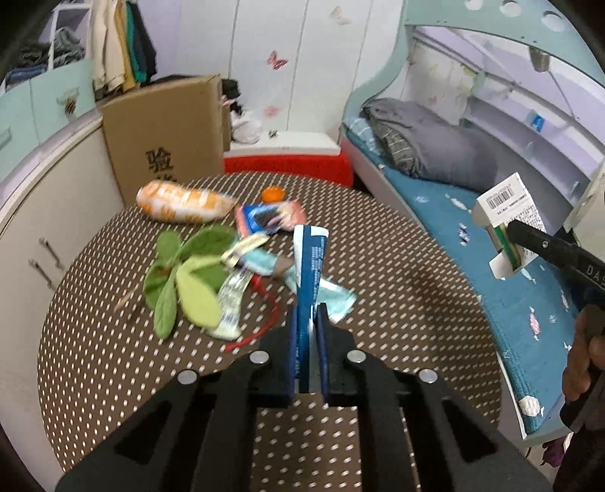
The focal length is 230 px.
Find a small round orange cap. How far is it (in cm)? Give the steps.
Pixel: (273, 194)
Opposite edges: (260, 195), (286, 192)
Span in pixels = √((286 − 260)² + (195 − 192)²) = 26 px
Real span ≈ 3.7 cm
Depth = focal length × real span ÷ span in pixels = 230 × 3.7 ÷ 26 = 32.7 cm
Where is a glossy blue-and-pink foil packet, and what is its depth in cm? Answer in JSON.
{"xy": [270, 218], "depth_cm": 27.4}
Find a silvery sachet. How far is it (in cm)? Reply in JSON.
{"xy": [231, 299], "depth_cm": 20.3}
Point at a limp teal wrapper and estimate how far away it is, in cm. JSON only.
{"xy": [333, 299], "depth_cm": 21.8}
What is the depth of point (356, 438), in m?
0.137
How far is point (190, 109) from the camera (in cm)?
60.1
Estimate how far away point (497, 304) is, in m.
0.577
